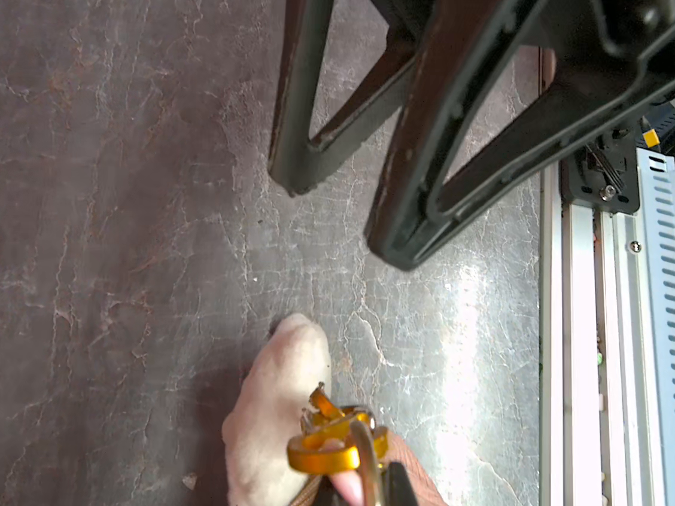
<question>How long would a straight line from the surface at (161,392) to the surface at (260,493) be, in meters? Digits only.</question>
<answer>0.130</answer>
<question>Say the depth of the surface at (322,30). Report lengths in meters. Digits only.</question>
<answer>0.108</answer>
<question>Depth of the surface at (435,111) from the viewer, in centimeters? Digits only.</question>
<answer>7.3</answer>
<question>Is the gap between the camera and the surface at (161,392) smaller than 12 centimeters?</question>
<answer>no</answer>
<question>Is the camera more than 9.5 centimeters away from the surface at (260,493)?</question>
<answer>yes</answer>
